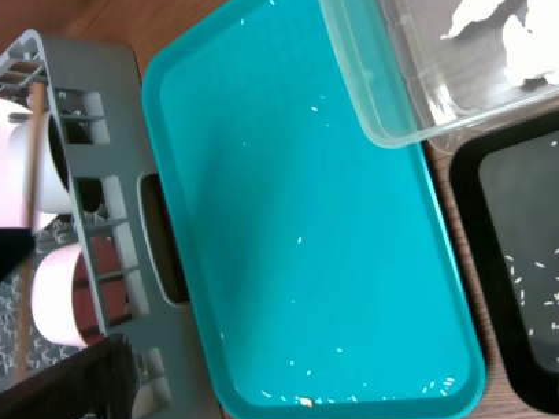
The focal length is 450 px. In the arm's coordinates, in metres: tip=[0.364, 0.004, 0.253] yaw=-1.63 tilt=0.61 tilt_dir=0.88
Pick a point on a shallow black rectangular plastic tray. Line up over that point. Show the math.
Shallow black rectangular plastic tray: pixel (517, 186)
Where the gripper would land: (524, 219)
Gap right in the image ~ -0.006 m
Gap up in the image ~ 0.023 m
Image right, in the arm's axes = (cos(yaw), sin(yaw)) = (cos(-1.63), sin(-1.63)) = (-0.059, -0.998)
Image up, in the arm's axes = (-sin(yaw), cos(yaw)) = (0.998, -0.059)
Move = gap right * image right + gap up * image up = -0.006 * (-0.059, -0.998) + 0.023 * (0.998, -0.059) = (0.023, 0.005) m
New position = tip + move = (0.364, 0.004) + (0.023, 0.005) = (0.387, 0.009) m
Distance to move = sqrt(0.023**2 + 0.005**2) = 0.024 m
Already lined up (within 0.02 m)? 0.024 >= 0.02, so no
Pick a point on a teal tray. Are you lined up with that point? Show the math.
Teal tray: pixel (328, 296)
Where the gripper would land: (524, 219)
Gap right in the image ~ -0.168 m
Gap up in the image ~ -0.085 m
Image right, in the arm's axes = (cos(yaw), sin(yaw)) = (cos(-1.63), sin(-1.63)) = (-0.059, -0.998)
Image up, in the arm's axes = (-sin(yaw), cos(yaw)) = (0.998, -0.059)
Move = gap right * image right + gap up * image up = -0.168 * (-0.059, -0.998) + (-0.085) * (0.998, -0.059) = (-0.075, 0.173) m
New position = tip + move = (0.364, 0.004) + (-0.075, 0.173) = (0.289, 0.177) m
Distance to move = sqrt((-0.075)**2 + 0.173**2) = 0.189 m
Lined up (within 0.02 m)? 0.189 >= 0.02, so no
